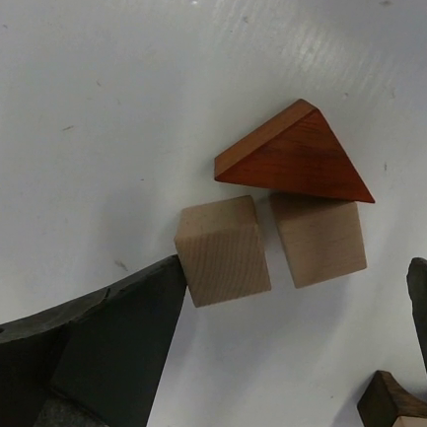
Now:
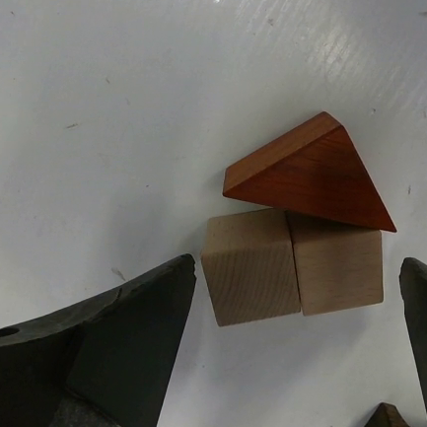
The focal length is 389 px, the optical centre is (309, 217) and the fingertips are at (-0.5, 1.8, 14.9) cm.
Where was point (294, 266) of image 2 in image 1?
[281, 242]
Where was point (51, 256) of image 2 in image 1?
[55, 253]
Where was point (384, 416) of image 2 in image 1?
[380, 382]
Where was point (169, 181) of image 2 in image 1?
[162, 173]
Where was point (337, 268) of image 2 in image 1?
[321, 241]
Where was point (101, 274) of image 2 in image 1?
[102, 267]
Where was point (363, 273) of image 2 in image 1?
[345, 243]
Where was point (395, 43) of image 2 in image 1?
[361, 32]
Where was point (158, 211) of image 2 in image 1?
[154, 202]
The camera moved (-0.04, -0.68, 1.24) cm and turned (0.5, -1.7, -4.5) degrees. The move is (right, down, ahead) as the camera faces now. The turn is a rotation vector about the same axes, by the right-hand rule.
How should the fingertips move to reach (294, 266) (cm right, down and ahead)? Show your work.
Match in image 1: (281, 242)
Lens distortion: small
Without the rotation = (281, 242) rotated by (-0.5, 1.7, 4.5) degrees = (291, 244)
Parallax in y = 244 - 266 = -22 px
Pixels from centre = 244 - 217 = 27 px
Depth = (focal length * move down - pixels from centre * move ahead) / parallax = (389 * (-0.68) - 27 * 1.24) / (-22) = (-264.52 - 33.48) / (-22) = -298 / (-22) = 13.5 cm
Right of the camera = (x - centre x) * depth / focal length = (294 - 309) * 13.5 / 389 = -0.5 cm
Down from the camera = (y - centre y) * depth / focal length = (266 - 217) * 13.5 / 389 = 1.7 cm
Offset = (right, down, depth) - fingertips = (-0.5, 1.7, 13.5) - (-0.5, 1.8, 14.9) = (0.0, -0.1, -1.4) cm
Would the fingertips close on that exact spot? maybe
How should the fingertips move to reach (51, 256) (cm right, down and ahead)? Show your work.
Match in image 1: (55, 253)
Lens distortion: small
Without the rotation = (55, 253) rotated by (-0.5, 1.7, 4.5) degrees = (69, 236)
Parallax in y = 236 - 256 = -20 px
Pixels from centre = 236 - 217 = 19 px
Depth = (focal length * move down - pixels from centre * move ahead) / parallax = (389 * (-0.68) - 19 * 1.24) / (-20) = (-264.52 - 23.56) / (-20) = -288.08 / (-20) = 14.4 cm
Right of the camera ~ -9.7 cm
Down from the camera ~ 1.5 cm
Offset = (right, down, depth) - fingertips = (-9.7, 1.5, 14.4) - (-0.5, 1.8, 14.9) = (-9.2, -0.3, -0.5) cm
Would the fingertips close on that exact spot? no
